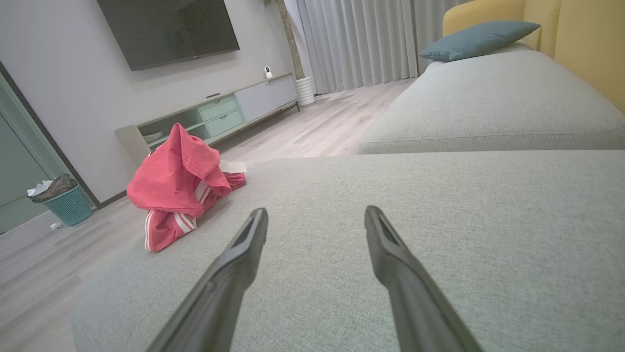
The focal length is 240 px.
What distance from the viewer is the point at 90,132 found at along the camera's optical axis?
1.755 m

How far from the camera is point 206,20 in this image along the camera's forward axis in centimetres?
235.3

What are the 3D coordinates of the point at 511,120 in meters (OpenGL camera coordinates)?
(0.407, 0.154, -0.481)

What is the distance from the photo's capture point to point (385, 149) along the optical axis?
1.988 ft

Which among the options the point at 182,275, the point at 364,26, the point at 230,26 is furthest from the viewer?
the point at 364,26

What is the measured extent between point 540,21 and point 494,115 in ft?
4.353

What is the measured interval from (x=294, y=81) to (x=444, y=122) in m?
2.920

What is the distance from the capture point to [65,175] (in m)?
1.628

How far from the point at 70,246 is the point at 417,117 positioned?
2.012m

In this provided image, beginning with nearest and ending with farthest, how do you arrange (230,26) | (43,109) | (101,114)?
(43,109), (101,114), (230,26)

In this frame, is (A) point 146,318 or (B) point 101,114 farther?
(B) point 101,114

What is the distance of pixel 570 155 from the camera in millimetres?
291

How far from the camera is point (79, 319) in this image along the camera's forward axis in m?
0.312

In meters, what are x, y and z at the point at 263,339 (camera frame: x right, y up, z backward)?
(-0.040, -0.118, -0.195)

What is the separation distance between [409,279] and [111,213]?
221.6cm

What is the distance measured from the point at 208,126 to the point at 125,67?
764 millimetres

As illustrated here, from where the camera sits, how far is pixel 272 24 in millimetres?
3183

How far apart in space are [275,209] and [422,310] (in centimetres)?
30.4

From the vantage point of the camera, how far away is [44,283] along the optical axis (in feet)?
3.699

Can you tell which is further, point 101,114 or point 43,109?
point 101,114

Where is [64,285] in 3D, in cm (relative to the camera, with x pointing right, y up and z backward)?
(-115.7, -41.9, -106.5)

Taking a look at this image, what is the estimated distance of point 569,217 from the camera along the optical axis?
0.197m

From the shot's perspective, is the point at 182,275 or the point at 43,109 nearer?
the point at 182,275
